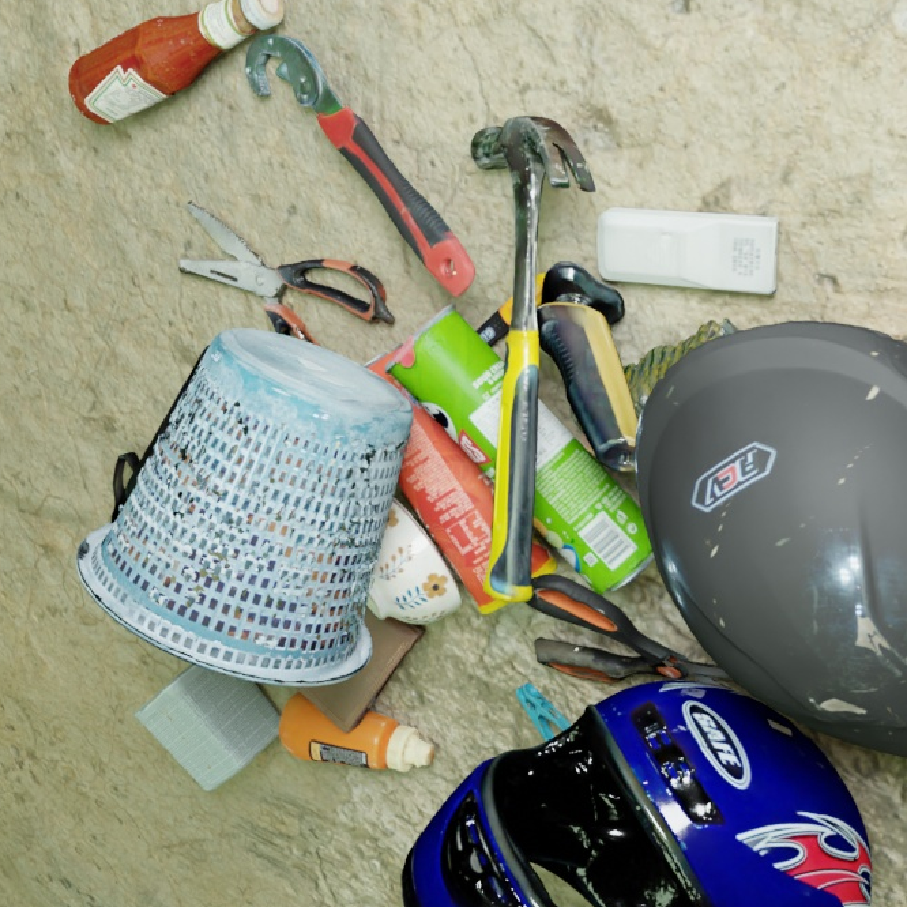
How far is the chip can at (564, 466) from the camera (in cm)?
91.8
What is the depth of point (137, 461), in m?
1.10
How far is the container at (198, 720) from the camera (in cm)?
125.3
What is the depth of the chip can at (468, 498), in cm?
97.9
